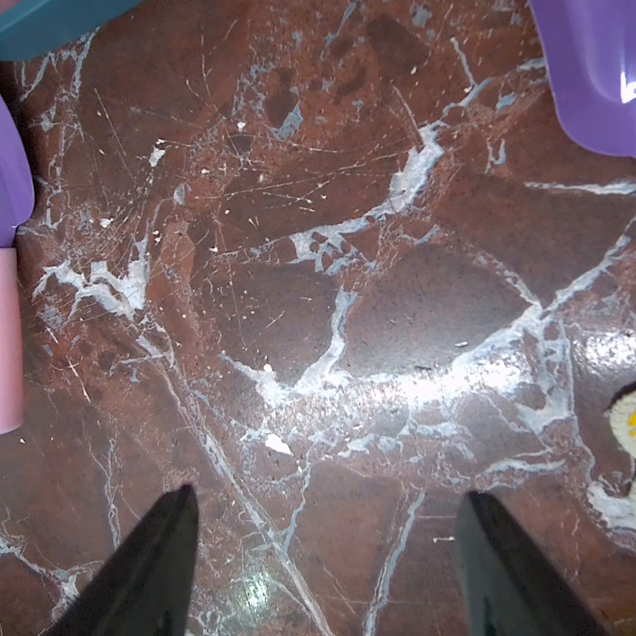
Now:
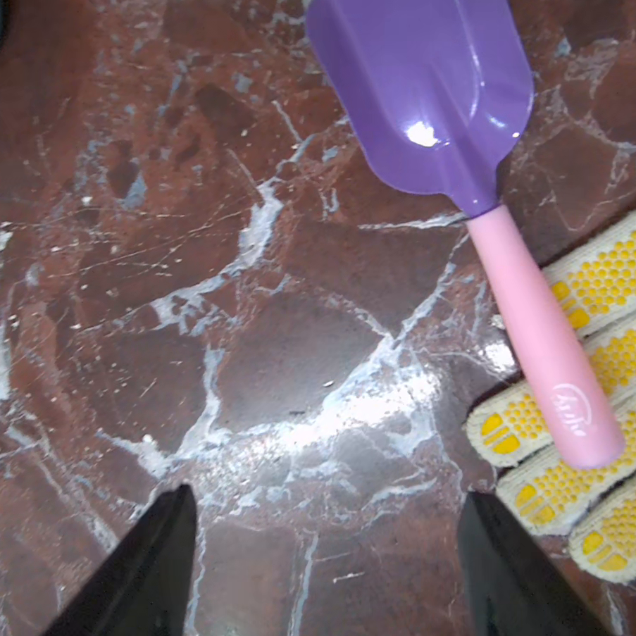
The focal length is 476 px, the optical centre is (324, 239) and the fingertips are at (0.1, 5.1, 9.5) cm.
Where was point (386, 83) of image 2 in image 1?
[594, 25]
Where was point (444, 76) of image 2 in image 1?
out of view
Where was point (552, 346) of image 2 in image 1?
out of view
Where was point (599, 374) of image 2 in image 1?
out of view
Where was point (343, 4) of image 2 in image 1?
out of view
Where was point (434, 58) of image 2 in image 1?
out of view
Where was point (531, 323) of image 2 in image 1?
out of view
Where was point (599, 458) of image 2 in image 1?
out of view
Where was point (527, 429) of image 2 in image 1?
out of view
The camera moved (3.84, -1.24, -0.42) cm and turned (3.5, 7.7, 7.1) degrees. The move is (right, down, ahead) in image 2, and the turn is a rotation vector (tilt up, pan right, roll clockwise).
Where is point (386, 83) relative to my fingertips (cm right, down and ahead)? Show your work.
Match in image 1: (594, 25)
Lens distortion: small
Without the rotation = (594, 25) rotated by (-3.5, -7.7, -7.1) degrees = (486, 45)
Parallax in x = 486 − 386 = 100 px
Pixels from centre = 486 − 324 = 162 px
Depth = (focal length × move right − pixels from centre × move ahead) / parallax = (476 × 3.84 − 162 × (-0.42)) / 100 = (1827.84 − (-68.04)) / 100 = 1895.88 / 100 = 19.0 cm
Right of the camera ≈ 2.5 cm
Down from the camera ≈ -5.8 cm
Offset = (right, down, depth) − fingertips = (2.5, -5.8, 19.0) − (0.1, 5.1, 9.5) = (2.4, -10.9, 9.5) cm
Between the fingers? no
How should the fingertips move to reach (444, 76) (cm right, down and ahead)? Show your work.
Match in image 1: out of view, so can't triangulate
Depth by eye ≈ 18.9 cm
Right of the camera ≈ 4.8 cm
Down from the camera ≈ -6.1 cm
Offset = (right, down, depth) − fingertips = (4.8, -6.1, 18.9) − (0.1, 5.1, 9.5) = (4.7, -11.2, 9.4) cm
Between the fingers? no
